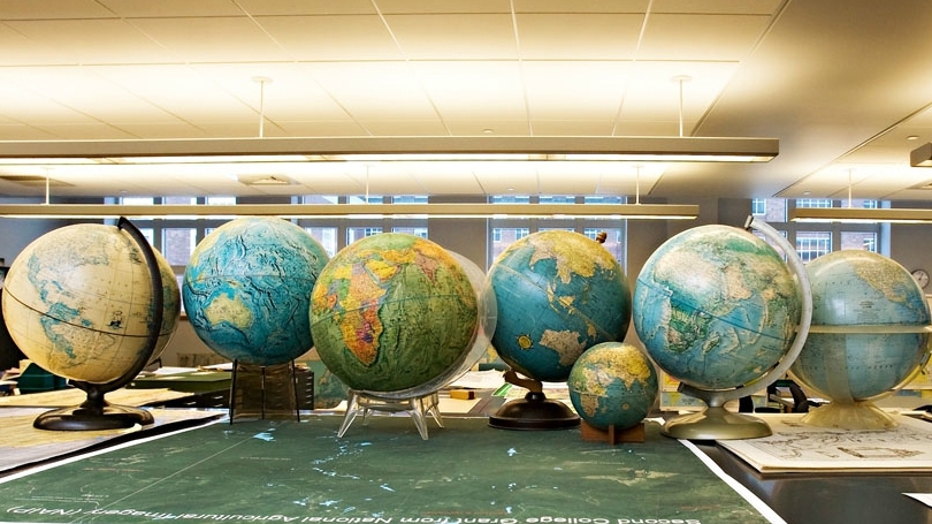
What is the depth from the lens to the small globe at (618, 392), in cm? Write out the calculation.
Edge pixels: (567, 387), (658, 387)
Actual span across the line of sight ≈ 22.4 cm
Apparent span = 658 − 567 = 91 px
Focal length ≈ 780 px
Depth = focal length × actual span / apparent span = 780 × 22.4 / 91 = 192.0 cm
